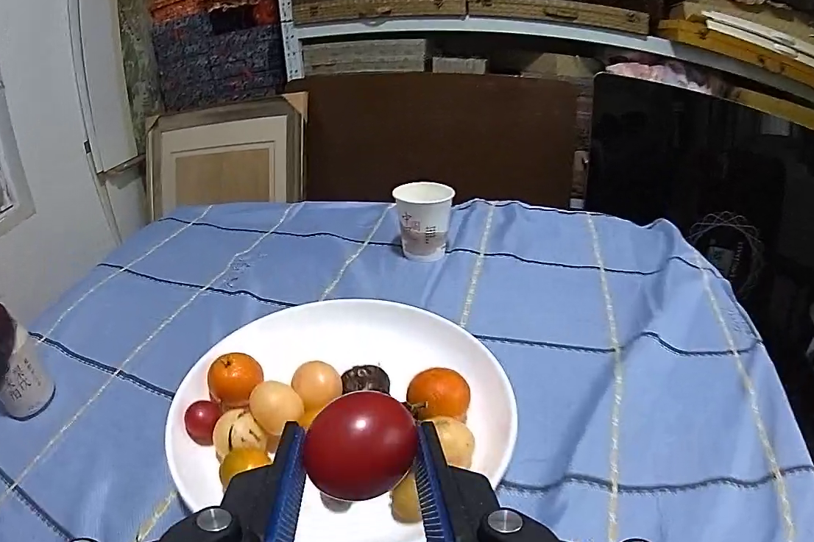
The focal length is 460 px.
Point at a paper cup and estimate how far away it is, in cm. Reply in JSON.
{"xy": [423, 230], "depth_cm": 52.7}
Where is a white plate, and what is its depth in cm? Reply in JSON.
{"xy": [469, 350], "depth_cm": 36.8}
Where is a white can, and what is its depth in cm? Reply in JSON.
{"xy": [26, 383], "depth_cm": 35.7}
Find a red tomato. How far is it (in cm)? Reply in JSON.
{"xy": [361, 446], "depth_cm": 10.9}
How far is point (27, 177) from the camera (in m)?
1.114
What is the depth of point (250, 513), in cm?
8.2
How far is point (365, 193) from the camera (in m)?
1.394
